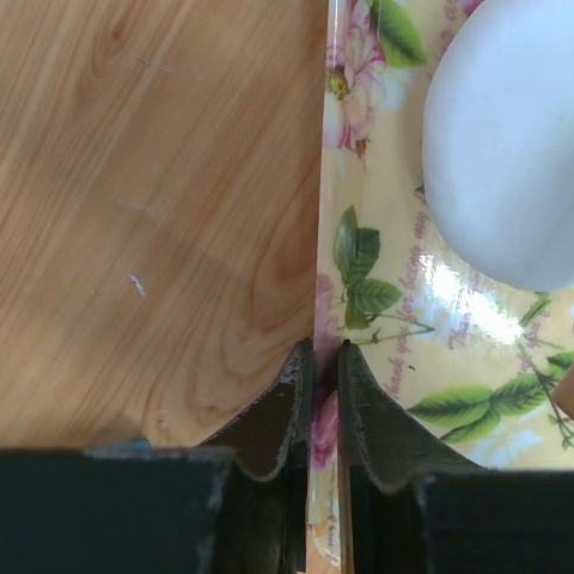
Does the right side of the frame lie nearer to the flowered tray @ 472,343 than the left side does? yes
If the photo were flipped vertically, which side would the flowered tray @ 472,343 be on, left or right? right
